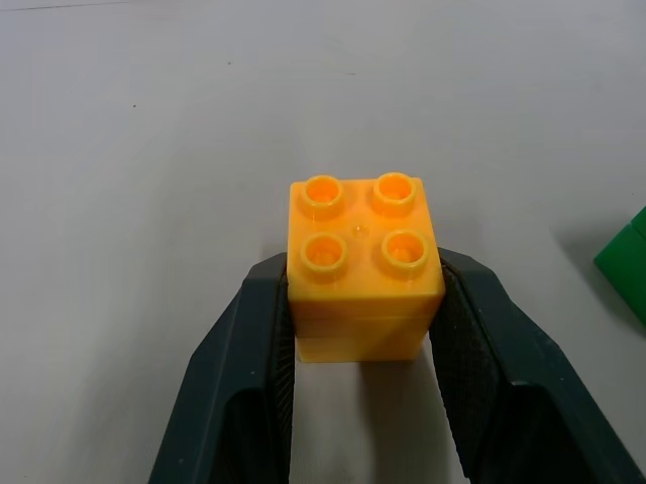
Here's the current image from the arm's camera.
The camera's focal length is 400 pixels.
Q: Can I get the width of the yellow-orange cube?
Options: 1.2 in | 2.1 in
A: 1.2 in
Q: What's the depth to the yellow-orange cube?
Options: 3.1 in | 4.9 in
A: 3.1 in
